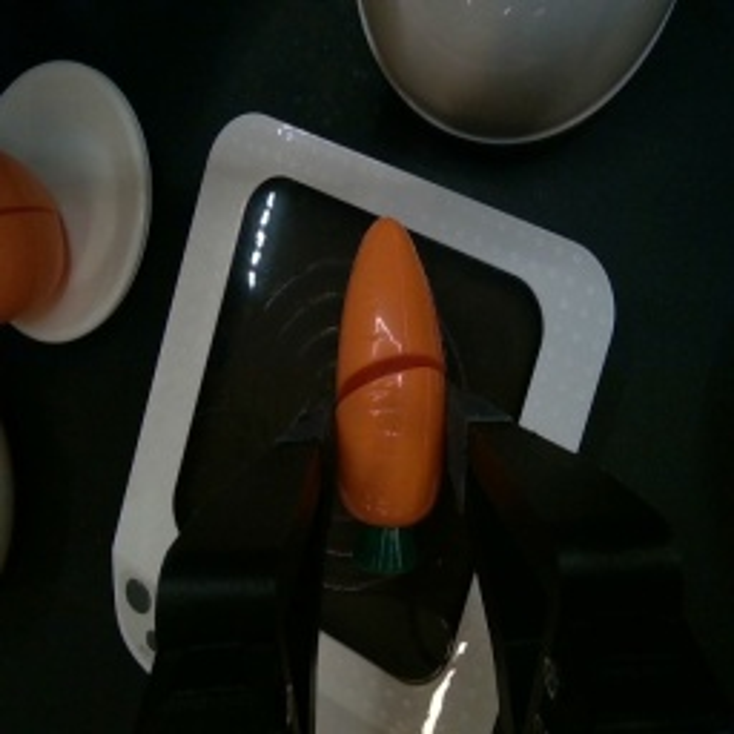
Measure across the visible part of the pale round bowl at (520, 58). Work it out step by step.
Actual size ≈ 9.1 cm
Opposite edges: (382, 71), (635, 71)
Size in the image = 635 - 382 = 253 px
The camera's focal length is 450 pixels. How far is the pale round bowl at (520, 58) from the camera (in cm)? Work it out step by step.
Distance = focal length × actual size / size in the image = 450 × 9.1 / 253 = 16.2 cm
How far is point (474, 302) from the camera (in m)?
0.160
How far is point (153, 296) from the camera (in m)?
0.214
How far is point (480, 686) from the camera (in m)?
0.160
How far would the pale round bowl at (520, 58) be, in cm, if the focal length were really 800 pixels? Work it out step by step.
Distance = focal length × actual size / size in the image = 800 × 9.1 / 253 = 28.8 cm
